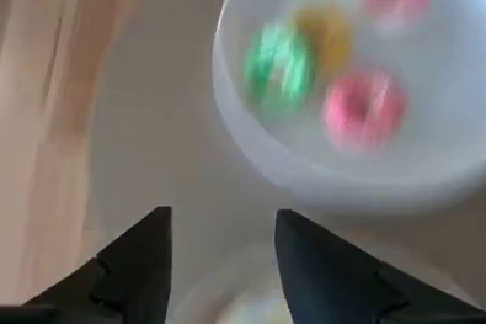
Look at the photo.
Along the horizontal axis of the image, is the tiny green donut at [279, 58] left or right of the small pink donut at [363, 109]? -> left
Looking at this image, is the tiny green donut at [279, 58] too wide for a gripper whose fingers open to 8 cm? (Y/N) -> N
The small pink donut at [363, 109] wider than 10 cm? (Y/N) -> N
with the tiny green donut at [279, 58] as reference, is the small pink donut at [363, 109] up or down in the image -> down
